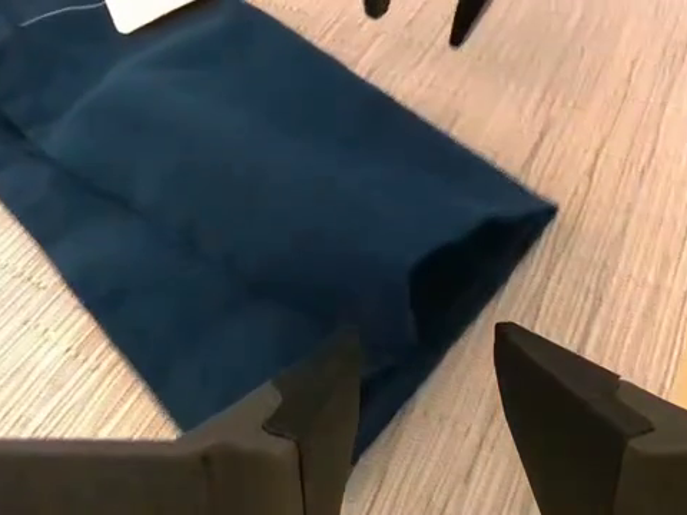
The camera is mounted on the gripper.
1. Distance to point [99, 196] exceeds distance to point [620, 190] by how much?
Looks like 2.6 cm.
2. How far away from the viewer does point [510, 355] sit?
9.1 cm, roughly.
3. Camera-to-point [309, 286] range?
Somewhere near 14.9 cm.
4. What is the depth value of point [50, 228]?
Maybe 17.7 cm.
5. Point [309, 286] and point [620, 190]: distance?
My estimate is 11.3 cm.
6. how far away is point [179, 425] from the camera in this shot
Somewhere near 13.7 cm.
